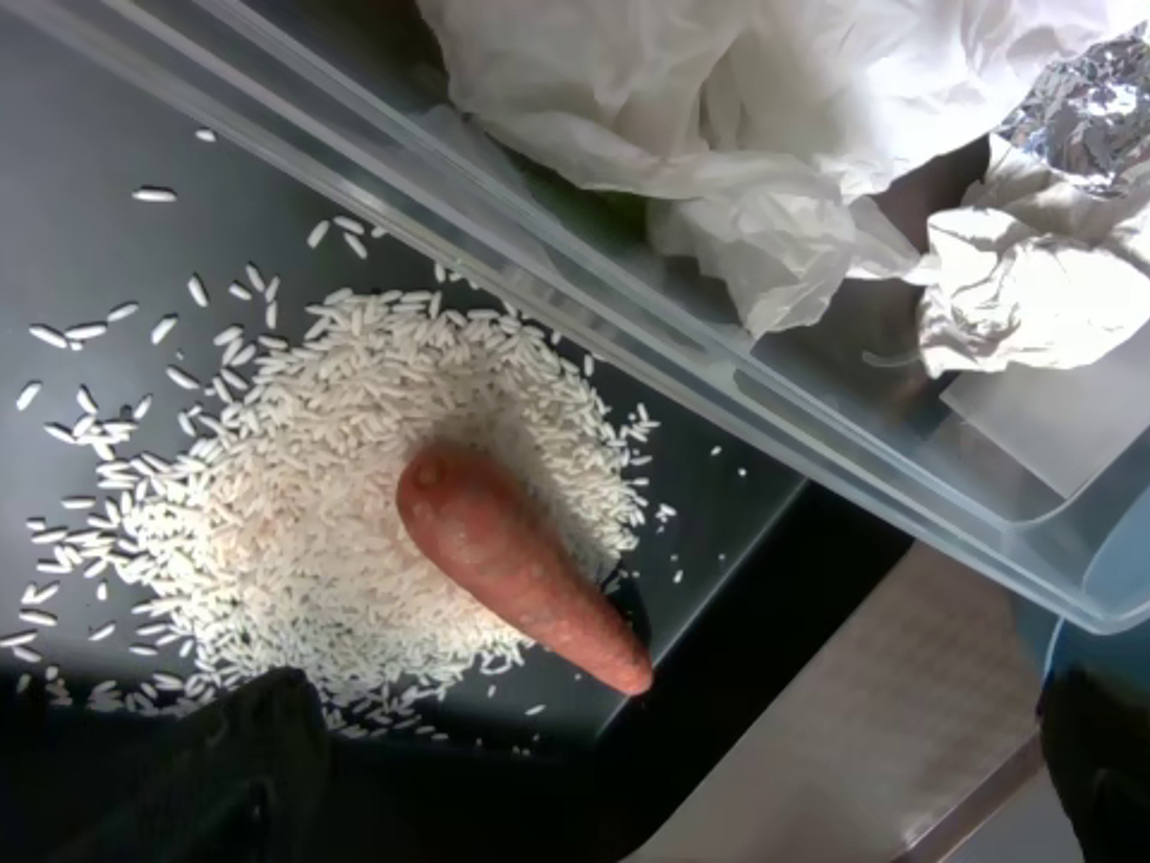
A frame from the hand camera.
The object @ (1139, 85) and the orange carrot @ (516, 569): which is further from the camera?
=> orange carrot
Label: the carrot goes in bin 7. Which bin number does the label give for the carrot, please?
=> The label says the carrot goes in bin 7.
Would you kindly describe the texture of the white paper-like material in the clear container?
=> Crumpled and wrinkled
To grasp the orange carrot @ (516, 569), what opening width is needed, in centimeters? Just the number.
=> 2.4
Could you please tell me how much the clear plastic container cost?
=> I'm sorry, but the photo doesn't show what the container cost.
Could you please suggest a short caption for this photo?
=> A carrot resting on spilled rice
